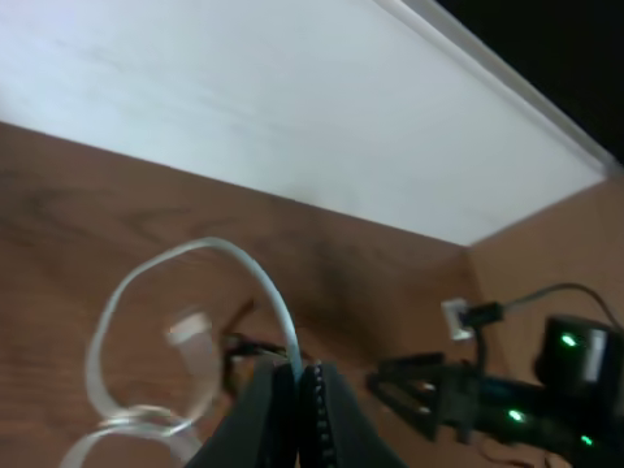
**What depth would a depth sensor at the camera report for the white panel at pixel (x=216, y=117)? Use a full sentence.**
The white panel at pixel (x=216, y=117) is at a depth of 55.1 centimetres.

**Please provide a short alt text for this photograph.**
A looped white cable and dark equipment with green lights are seen over a brown wooden surface.

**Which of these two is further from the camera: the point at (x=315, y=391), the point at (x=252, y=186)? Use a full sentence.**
Between the point at (x=315, y=391) and the point at (x=252, y=186), the one lying at greater depth is the point at (x=252, y=186).

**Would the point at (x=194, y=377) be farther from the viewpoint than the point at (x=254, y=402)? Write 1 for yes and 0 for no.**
1

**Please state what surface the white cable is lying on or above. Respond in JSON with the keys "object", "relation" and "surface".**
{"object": "white cable", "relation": "on or above", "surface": "brown wooden surface"}

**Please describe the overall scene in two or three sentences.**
The photograph shows a brown wooden surface bordered by a pale, whitish area at the top. A white cable curves in a loop on the left, while dark equipment with small green lights appears on the right. A dark, blurred object is visible at the bottom edge, close to the camera.

